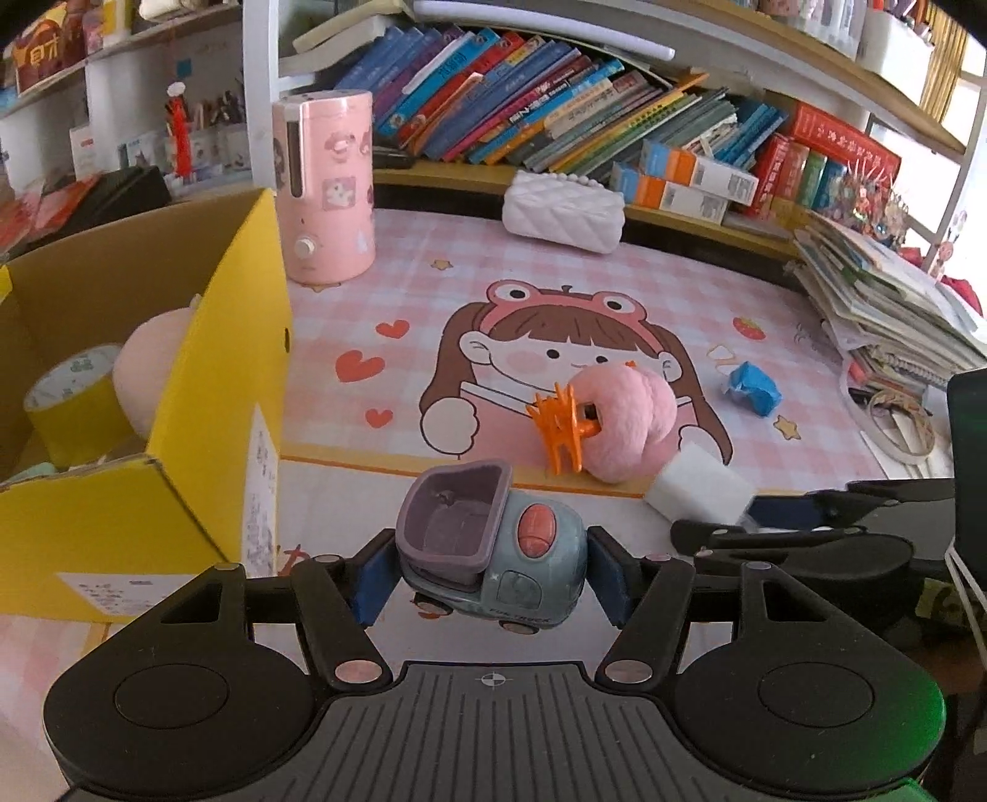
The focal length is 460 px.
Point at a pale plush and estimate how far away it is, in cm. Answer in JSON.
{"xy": [155, 364], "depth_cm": 17.9}
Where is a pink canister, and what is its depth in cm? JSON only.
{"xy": [327, 192], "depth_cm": 30.4}
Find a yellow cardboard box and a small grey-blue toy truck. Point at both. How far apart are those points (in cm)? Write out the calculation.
Yellow cardboard box: at (185, 395), depth ≈ 11.7 cm
Small grey-blue toy truck: at (494, 556), depth ≈ 11.8 cm
Difference in the image plane ≈ 10.3 cm
Depth difference = 11.8 − 11.7 = 0.1 cm
Total distance = √(difference in the image plane² + depth difference²) = √(10.3² + 0.1²) = 10.3 cm
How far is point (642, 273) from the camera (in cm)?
44.1
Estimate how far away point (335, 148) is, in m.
0.28
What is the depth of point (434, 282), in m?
0.38
